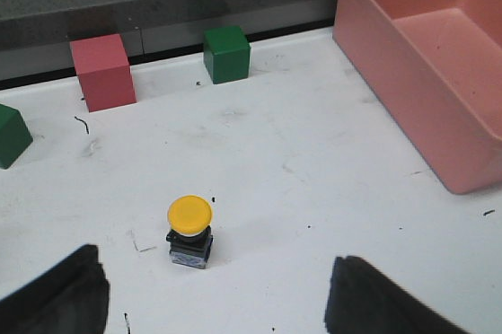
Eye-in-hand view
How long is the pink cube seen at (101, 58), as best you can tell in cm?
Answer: Approx. 8.1 centimetres
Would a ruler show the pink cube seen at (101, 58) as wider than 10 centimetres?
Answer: No
